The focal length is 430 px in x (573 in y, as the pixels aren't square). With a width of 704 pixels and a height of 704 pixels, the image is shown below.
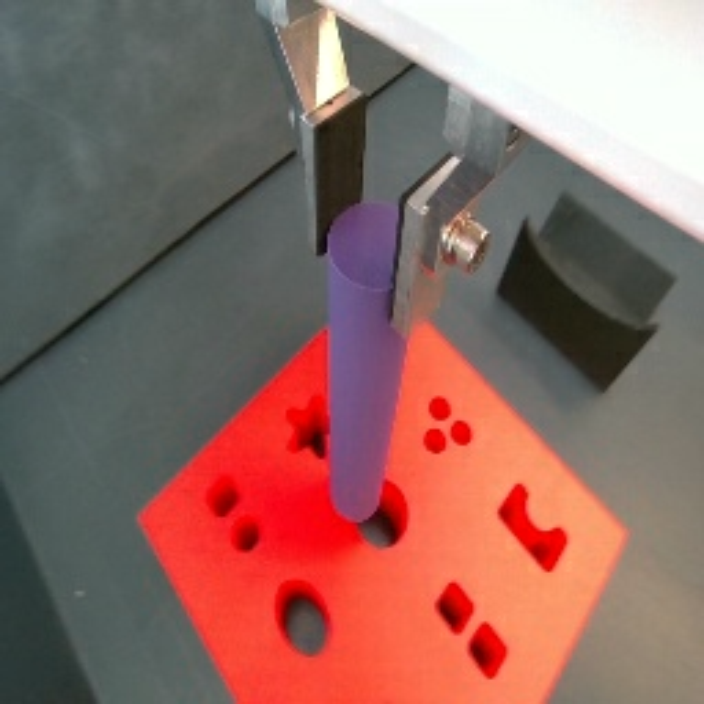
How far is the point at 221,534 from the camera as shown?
10.75 inches

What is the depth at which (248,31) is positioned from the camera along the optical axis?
1.452ft

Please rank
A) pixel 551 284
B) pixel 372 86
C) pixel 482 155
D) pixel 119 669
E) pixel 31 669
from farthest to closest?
pixel 372 86, pixel 551 284, pixel 119 669, pixel 31 669, pixel 482 155

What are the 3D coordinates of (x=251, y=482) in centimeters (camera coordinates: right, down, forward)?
(-6.2, 6.4, 28.8)

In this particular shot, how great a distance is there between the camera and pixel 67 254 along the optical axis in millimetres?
378

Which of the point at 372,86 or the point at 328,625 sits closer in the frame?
the point at 328,625

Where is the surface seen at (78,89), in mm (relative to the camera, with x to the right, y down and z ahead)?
(-231, -174, 371)

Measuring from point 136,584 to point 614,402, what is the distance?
40.1 cm

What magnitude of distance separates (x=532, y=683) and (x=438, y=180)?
0.229m

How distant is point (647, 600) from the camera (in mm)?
308

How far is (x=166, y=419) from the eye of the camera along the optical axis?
357 mm

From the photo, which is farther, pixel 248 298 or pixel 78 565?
pixel 248 298

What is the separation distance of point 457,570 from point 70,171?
39.6 cm

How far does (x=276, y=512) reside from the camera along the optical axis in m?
0.280

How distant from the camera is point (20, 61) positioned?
350 millimetres

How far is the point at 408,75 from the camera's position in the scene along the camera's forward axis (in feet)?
1.835

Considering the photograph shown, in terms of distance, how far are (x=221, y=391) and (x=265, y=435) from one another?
0.280 ft

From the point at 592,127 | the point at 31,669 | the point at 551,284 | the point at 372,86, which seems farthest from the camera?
the point at 372,86

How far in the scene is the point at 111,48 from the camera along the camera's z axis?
0.381 m

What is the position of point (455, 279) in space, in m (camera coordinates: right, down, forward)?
(0.110, -0.056, 0.424)

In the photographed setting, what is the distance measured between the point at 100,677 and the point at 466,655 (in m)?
0.236

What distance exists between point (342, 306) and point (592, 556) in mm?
224

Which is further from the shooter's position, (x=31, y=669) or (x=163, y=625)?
(x=163, y=625)
